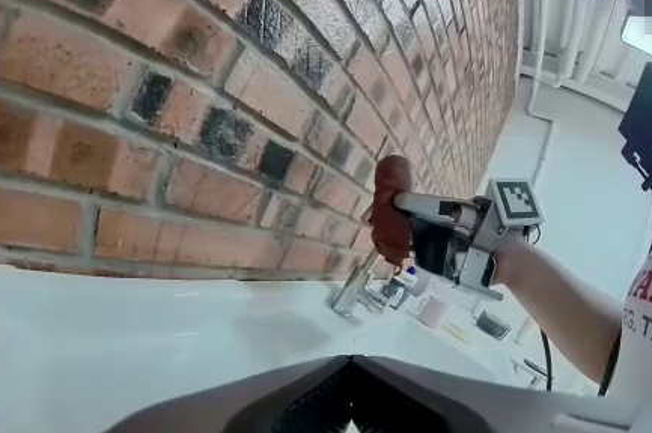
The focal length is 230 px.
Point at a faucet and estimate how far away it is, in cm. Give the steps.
Position in the image: (354, 292)
Edge pixels: (349, 277), (386, 303)
Span in pixels = sqrt((386 - 349)^2 + (303 - 277)^2) = 45 px
Real span ≈ 9.5 cm
Distance from the camera = focal length * real span / span in pixels = 230 * 9.5 / 45 = 48.6 cm
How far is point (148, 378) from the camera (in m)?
0.16
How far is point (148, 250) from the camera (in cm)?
18.9
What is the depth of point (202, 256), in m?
0.24
